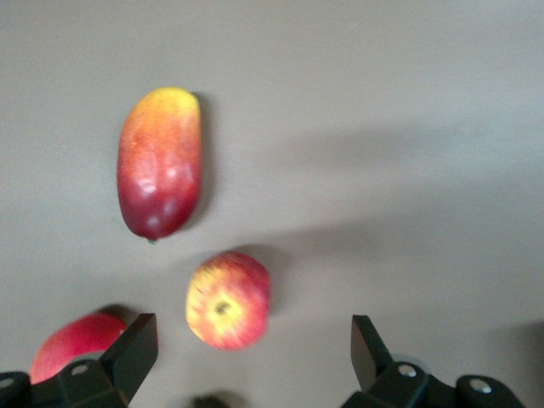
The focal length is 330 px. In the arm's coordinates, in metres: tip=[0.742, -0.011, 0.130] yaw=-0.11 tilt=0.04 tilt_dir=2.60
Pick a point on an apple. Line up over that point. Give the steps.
Apple: pixel (228, 299)
Spot straight below the gripper: (265, 282)
Offset right in the picture ≈ -0.026 m
Offset up in the picture ≈ -0.009 m
Picture right, in the arm's axes = (cos(yaw), sin(yaw)) = (cos(-0.11), sin(-0.11)) = (0.994, -0.110)
Picture up, in the arm's axes = (-sin(yaw), cos(yaw)) = (0.110, 0.994)
Move = offset right × picture right + offset up × picture up = -0.026 × (0.994, -0.110) + (-0.009) × (0.110, 0.994) = (-0.027, -0.006) m
Target = tip + move = (0.742, -0.011) + (-0.027, -0.006) = (0.715, -0.017) m
Length of the move = √((-0.027)² + (-0.006)²) = 0.028 m
Lined up before the move (within 0.02 m)? 0.028 ≥ 0.02, so no
